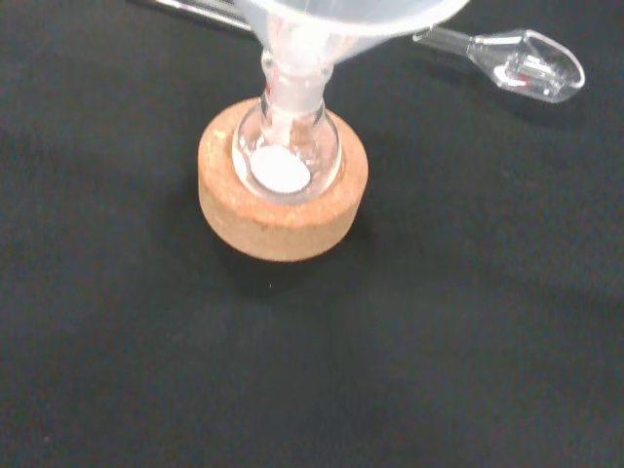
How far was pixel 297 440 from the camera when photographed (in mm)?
234

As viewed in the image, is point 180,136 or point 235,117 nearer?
point 235,117

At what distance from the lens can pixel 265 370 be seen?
0.247 meters

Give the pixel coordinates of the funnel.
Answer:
(323,24)

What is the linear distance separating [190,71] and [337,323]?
0.168 meters

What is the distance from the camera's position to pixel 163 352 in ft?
0.800

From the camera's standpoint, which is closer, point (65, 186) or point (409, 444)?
point (409, 444)

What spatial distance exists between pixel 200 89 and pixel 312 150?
3.91 inches

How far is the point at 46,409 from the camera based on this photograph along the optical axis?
22.5 centimetres

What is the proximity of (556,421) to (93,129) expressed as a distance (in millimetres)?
255

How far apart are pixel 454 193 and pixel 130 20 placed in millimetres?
210

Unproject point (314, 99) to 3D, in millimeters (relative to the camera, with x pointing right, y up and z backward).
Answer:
(0, 52, -230)

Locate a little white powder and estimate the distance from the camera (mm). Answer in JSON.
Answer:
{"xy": [281, 171], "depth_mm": 262}

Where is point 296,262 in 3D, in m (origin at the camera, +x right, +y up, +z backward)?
(-0.008, -0.013, -0.277)

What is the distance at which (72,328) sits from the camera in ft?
0.797

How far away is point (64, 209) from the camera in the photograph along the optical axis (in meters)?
0.272

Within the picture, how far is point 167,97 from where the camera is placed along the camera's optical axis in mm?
320

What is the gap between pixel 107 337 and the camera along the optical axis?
0.243 m

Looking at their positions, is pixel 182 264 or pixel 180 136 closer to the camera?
pixel 182 264
